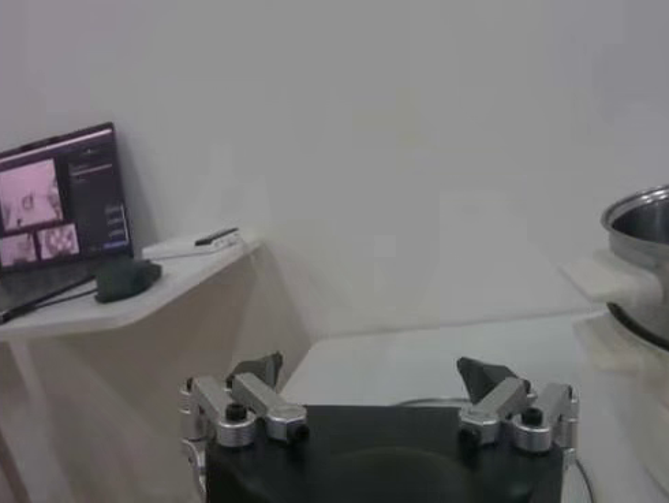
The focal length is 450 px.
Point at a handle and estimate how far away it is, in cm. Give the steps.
Pixel: (608, 278)
Endpoints: (574, 262), (652, 302)
Size in pixels = √((652 - 574)² + (302 - 262)²) = 88 px
Real size ≈ 6.6 cm
Depth = focal length × real size / size in pixels = 450 × 6.6 / 88 = 33.8 cm
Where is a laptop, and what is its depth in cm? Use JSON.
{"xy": [49, 182], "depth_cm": 88.2}
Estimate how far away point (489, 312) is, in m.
0.729
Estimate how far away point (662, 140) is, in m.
0.612
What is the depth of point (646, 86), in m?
0.603
